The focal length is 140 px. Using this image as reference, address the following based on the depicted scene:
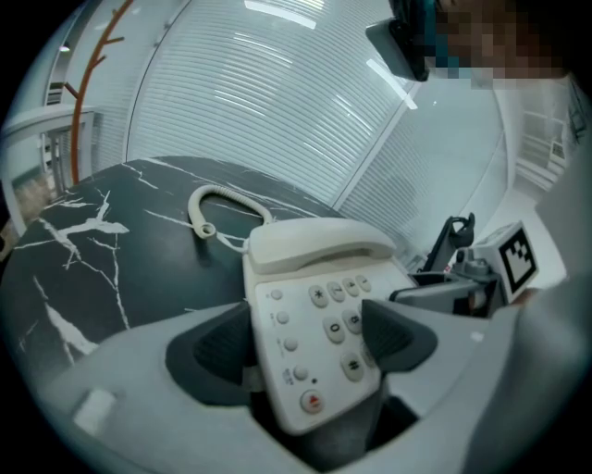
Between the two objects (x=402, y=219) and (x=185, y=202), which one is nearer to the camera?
(x=185, y=202)

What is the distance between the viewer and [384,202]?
69.4cm

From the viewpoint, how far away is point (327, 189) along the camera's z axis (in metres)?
0.644

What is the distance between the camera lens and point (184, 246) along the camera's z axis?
0.122 metres

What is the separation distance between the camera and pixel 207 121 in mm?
411

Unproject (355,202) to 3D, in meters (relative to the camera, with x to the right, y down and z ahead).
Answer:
(0.299, -0.175, 0.678)

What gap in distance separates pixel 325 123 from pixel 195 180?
1.744ft

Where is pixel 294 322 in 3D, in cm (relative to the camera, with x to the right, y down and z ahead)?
(-0.2, 5.5, 8.1)

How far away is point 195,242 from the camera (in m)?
0.134

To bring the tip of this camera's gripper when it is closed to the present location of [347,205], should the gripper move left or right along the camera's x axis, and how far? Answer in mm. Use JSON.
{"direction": "right", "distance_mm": 247}

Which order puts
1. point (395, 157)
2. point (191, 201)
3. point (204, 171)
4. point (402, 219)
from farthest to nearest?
1. point (402, 219)
2. point (395, 157)
3. point (204, 171)
4. point (191, 201)

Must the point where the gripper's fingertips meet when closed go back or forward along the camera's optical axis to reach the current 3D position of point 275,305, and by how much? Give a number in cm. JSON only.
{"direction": "back", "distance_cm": 2.3}

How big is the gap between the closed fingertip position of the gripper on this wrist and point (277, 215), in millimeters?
218

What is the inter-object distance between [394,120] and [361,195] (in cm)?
40.2

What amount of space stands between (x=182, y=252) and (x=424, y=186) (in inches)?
42.92

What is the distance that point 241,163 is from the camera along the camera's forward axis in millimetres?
533

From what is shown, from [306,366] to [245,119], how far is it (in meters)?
0.684

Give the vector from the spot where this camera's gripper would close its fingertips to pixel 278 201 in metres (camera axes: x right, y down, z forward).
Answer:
(-0.057, -0.145, 0.250)

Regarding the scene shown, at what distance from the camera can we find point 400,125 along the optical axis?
0.462 m

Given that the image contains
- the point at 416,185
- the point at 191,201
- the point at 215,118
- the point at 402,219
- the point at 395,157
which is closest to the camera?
the point at 191,201

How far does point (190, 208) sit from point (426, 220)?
1.291 m

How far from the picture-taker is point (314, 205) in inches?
20.22

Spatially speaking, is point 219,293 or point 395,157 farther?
point 395,157

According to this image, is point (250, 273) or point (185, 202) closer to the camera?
point (250, 273)

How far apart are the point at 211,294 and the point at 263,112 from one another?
0.626 m

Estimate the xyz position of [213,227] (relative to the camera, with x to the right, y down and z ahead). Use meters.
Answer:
(-0.089, -0.009, 0.134)

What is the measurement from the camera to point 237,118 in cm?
42.9
